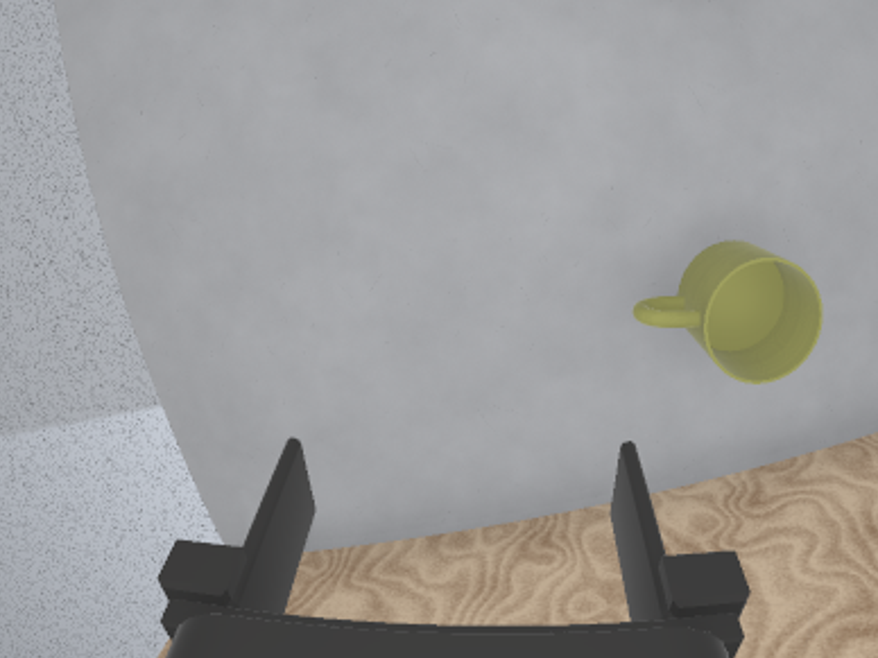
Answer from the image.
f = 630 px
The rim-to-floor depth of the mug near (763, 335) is 55 mm.
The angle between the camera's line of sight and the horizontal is 72°.
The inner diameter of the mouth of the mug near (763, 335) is 72 mm.
